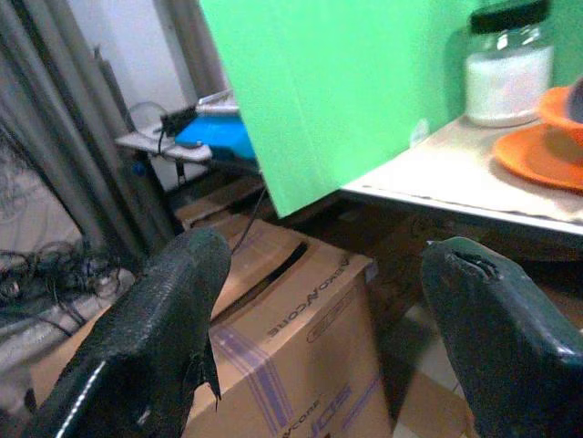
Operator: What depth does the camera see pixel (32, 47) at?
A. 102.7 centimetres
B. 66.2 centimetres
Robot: A.
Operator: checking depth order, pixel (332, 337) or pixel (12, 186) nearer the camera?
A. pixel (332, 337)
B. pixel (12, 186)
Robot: A.
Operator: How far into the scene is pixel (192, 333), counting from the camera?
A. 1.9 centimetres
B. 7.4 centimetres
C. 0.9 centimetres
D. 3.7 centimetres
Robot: B.
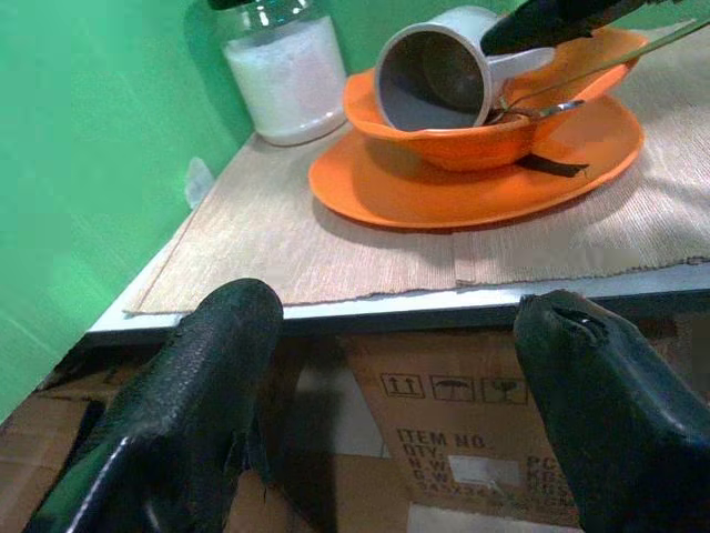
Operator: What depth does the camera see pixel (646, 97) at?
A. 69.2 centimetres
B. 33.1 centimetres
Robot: B.
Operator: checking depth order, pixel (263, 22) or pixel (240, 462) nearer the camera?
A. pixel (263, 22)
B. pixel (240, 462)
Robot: B.
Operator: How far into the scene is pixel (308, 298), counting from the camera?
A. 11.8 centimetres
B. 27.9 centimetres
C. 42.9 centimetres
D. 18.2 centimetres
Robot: B.
